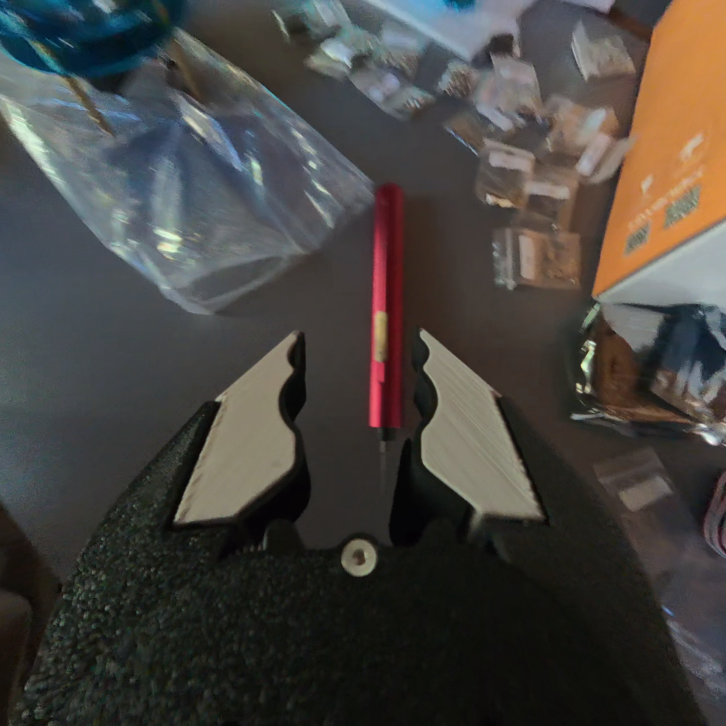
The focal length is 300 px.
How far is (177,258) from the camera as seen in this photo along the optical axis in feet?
0.67

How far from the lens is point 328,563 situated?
5.1cm

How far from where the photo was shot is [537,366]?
0.19 metres

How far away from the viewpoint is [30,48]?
7.04 inches

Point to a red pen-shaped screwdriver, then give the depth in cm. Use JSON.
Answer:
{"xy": [387, 275], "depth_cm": 18.9}

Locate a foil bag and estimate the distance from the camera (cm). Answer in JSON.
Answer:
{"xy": [648, 373], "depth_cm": 17.2}

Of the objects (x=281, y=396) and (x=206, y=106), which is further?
(x=206, y=106)

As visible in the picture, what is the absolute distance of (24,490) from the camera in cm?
16.8

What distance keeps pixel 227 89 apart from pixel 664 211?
308 mm

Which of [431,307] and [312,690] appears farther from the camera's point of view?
[431,307]

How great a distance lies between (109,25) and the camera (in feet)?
0.56

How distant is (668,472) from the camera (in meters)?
0.18

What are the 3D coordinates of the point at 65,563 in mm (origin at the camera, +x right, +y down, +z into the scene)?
(-156, 105, 160)

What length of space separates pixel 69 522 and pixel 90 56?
0.872 feet

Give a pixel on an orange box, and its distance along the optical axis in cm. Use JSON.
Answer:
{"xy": [675, 137], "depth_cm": 17.8}

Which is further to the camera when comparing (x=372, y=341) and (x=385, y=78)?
(x=385, y=78)

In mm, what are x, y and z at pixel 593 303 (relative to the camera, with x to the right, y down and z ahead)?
(153, -39, 203)

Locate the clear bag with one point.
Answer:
(188,188)

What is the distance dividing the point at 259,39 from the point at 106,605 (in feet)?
1.24

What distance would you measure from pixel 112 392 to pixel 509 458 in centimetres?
21.4

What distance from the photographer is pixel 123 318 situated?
193 millimetres
